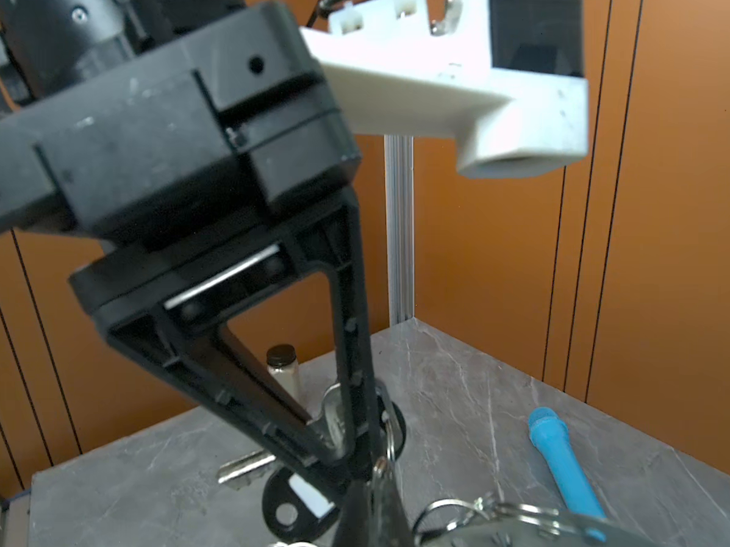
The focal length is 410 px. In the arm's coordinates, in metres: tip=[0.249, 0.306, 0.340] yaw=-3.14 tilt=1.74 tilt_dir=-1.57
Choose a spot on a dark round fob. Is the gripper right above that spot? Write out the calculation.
Dark round fob: at (286, 508)
Spot straight below the gripper: (367, 500)
Offset right in the picture: about -0.025 m
Offset up in the picture: about 0.021 m
Picture right, in the arm's axes = (cos(yaw), sin(yaw)) = (cos(-3.14), sin(-3.14)) = (-1.000, -0.002)
Picture up, in the arm's axes = (-sin(yaw), cos(yaw)) = (0.002, -1.000)
Move = offset right * picture right + offset up * picture up = -0.025 * (-1.000, -0.002) + 0.021 * (0.002, -1.000) = (0.025, -0.021) m
Goal = tip + move = (0.249, 0.306) + (0.025, -0.021) = (0.274, 0.285) m
Length of the move = sqrt(0.025^2 + (-0.021)^2) = 0.033 m
Lined up (within 0.02 m)? 0.033 >= 0.02, so no
